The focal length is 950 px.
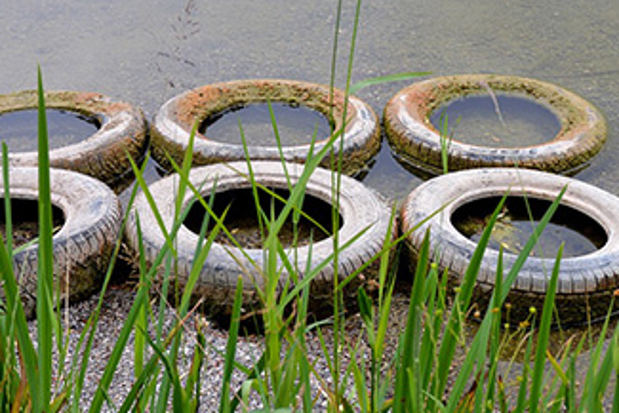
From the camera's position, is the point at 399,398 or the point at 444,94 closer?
the point at 399,398

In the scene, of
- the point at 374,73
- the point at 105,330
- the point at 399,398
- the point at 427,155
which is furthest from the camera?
the point at 374,73

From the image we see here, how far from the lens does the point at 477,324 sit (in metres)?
2.85

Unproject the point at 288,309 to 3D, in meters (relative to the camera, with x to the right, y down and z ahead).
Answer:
(-0.06, 0.32, 2.99)

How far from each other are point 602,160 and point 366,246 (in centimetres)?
138

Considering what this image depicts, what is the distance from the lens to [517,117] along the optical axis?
395cm

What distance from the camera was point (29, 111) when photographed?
12.9ft

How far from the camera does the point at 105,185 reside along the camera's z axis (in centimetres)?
320

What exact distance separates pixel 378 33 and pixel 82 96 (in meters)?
1.69

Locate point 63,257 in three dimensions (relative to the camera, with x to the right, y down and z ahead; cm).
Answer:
(-69, 15, 279)

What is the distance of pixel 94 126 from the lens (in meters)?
3.87

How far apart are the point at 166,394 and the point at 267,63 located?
342 centimetres

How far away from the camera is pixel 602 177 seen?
362cm

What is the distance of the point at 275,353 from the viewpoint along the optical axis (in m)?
1.30

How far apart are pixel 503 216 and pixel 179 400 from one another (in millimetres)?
2070

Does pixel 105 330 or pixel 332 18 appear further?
pixel 332 18

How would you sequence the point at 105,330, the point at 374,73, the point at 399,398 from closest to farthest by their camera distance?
the point at 399,398
the point at 105,330
the point at 374,73

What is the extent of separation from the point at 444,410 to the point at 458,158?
2261 millimetres

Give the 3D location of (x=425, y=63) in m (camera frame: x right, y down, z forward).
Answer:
(0.56, -0.70, 4.58)

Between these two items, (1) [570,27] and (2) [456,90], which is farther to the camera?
(1) [570,27]

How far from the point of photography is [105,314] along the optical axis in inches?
114

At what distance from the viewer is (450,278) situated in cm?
280

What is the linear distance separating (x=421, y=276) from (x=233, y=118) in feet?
8.82
